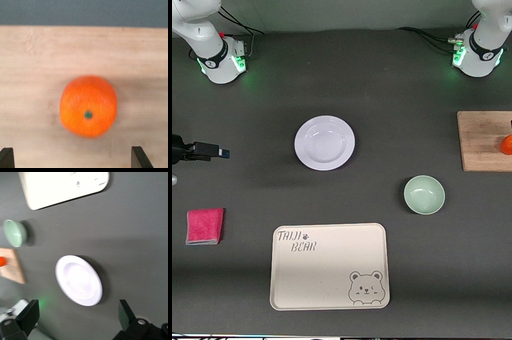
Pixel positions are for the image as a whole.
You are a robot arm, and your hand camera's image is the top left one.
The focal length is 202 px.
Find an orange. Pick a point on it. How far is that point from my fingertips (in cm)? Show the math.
Where the fingertips would meet: pixel (73, 160), depth: about 16.4 cm
Orange: pixel (88, 106), depth: about 20.5 cm
Ahead = object depth - fingertip depth = 20.5 - 16.4 = 4.1 cm
Right of the fingertips: about 1.3 cm
Down from the fingertips: about -4.0 cm
Straight-line distance = sqrt(ahead^2 + right^2 + down^2) = sqrt(4.1^2 + 1.3^2 + (-4.0)^2) = 5.9 cm
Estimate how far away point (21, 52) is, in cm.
24.8
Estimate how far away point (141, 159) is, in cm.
12.7
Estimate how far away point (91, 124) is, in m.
0.209
